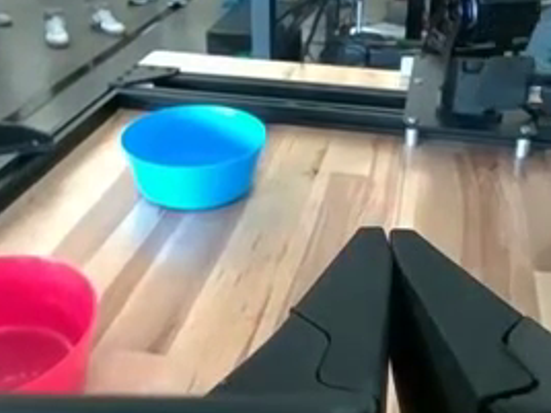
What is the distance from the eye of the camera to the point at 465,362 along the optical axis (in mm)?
66

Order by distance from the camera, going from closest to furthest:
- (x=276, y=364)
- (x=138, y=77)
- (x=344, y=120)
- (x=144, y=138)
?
(x=276, y=364) < (x=144, y=138) < (x=344, y=120) < (x=138, y=77)

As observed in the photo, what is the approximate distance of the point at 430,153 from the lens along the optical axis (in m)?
0.64

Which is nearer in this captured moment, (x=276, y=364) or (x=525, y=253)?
(x=276, y=364)

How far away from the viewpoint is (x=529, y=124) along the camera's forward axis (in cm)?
64.5

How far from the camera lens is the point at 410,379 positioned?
8.7 cm

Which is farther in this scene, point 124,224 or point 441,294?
point 124,224

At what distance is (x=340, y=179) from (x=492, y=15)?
0.645ft

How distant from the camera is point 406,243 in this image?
99 mm

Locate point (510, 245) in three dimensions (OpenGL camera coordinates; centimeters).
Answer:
(18.1, -3.0, -50.2)

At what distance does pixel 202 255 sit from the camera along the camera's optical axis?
1.644ft

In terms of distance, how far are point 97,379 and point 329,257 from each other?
18.0cm

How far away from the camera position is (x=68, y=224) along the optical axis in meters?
0.54

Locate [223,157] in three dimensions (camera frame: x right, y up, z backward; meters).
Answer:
(-0.047, 0.046, -0.615)

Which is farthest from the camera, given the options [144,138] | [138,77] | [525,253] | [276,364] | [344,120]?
[138,77]

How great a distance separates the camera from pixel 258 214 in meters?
0.55

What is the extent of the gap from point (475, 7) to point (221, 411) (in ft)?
1.87

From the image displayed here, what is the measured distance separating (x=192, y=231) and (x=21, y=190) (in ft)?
0.53

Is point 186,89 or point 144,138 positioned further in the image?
point 186,89

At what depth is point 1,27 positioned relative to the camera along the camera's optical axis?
3.80 metres

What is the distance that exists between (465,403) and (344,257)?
31 mm

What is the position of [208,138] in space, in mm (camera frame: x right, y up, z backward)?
(-60, 63, -618)
